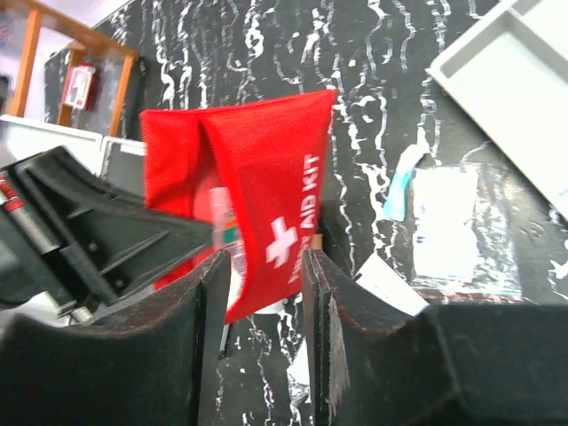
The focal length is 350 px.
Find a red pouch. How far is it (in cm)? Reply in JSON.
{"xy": [263, 148], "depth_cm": 20.5}
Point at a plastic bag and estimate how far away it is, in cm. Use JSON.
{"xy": [462, 241], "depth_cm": 31.7}
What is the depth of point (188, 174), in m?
0.214
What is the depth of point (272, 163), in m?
0.212
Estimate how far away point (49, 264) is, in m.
0.198
